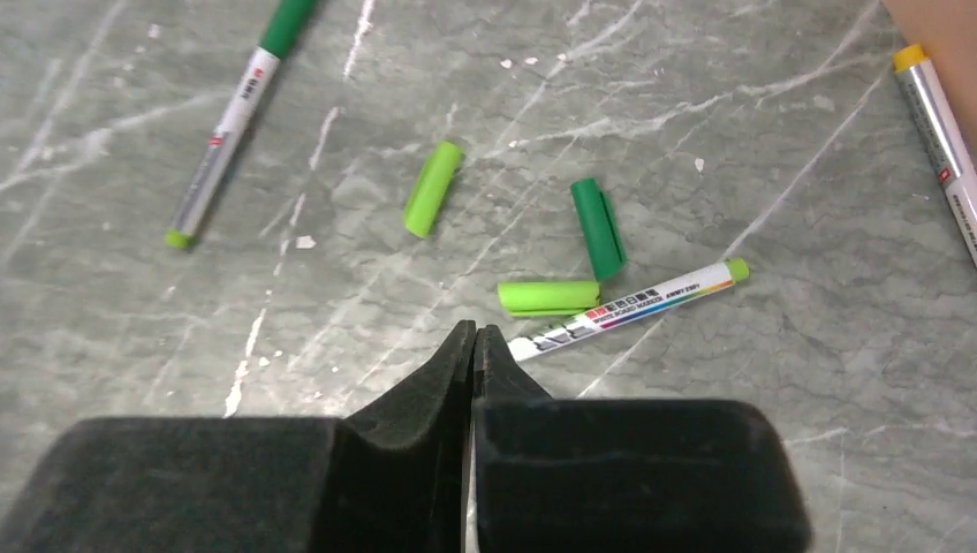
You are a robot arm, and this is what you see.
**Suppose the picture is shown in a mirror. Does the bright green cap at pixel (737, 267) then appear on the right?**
no

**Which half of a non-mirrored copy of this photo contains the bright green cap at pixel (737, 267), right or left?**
right

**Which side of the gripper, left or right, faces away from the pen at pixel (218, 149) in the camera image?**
right

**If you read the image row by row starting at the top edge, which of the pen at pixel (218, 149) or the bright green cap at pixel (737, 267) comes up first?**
the pen

